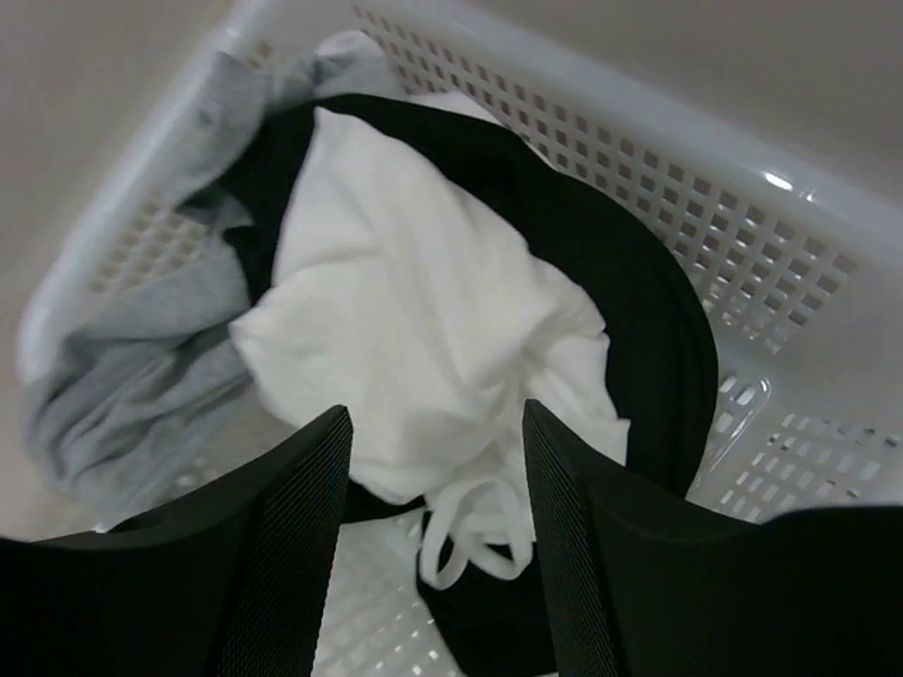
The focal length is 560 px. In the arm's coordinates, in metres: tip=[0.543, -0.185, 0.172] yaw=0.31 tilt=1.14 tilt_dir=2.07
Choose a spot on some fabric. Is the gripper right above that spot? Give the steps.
Fabric: pixel (412, 310)
Going straight down, the gripper lands at: (489, 427)
Offset right in the image ~ -0.020 m
Offset up in the image ~ 0.039 m
Image right, in the arm's axes = (cos(yaw), sin(yaw)) = (cos(0.31), sin(0.31)) = (0.952, 0.305)
Image up, in the arm's axes = (-sin(yaw), cos(yaw)) = (-0.305, 0.952)
Move = offset right * image right + offset up * image up = -0.020 * (0.952, 0.305) + 0.039 * (-0.305, 0.952) = (-0.031, 0.031) m
New position = tip + move = (0.543, -0.185) + (-0.031, 0.031) = (0.512, -0.154) m
Distance to move = sqrt((-0.031)**2 + 0.031**2) = 0.044 m
Lined up (within 0.02 m)? 0.044 >= 0.02, so no
